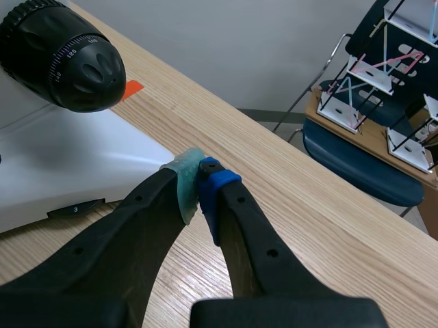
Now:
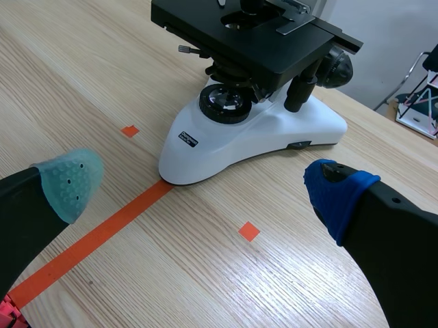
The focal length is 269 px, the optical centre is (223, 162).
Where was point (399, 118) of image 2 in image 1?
[320, 110]
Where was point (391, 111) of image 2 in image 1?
[314, 101]
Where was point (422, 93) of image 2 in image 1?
[342, 82]
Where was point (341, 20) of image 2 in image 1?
out of view
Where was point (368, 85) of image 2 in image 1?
[292, 70]
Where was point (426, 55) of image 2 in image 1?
[348, 37]
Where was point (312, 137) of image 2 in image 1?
[99, 194]
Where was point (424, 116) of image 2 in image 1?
[347, 106]
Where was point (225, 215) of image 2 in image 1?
out of view
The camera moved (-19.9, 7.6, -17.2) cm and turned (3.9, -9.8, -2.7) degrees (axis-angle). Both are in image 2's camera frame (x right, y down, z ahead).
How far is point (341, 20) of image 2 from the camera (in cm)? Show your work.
Same point in image 1: out of view, so can't triangulate
Depth by eye: about 124.8 cm
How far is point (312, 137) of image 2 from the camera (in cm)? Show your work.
Same point in image 1: (99, 194)
Lens distortion: small
With the camera's turn undone = (99, 194) rotated by (-3.9, 9.8, 2.7) degrees = (149, 206)
Parallax in x = 149 - 312 = -163 px
Pixels from centre = 149 - 223 = -74 px
Depth = (focal length * move right - pixels from centre * move ahead) / parallax = (269 * (-19.9) - (-74) * (-17.2)) / (-163) = (-5353.1 - 1272.8) / (-163) = -6625.9 / (-163) = 40.6 cm
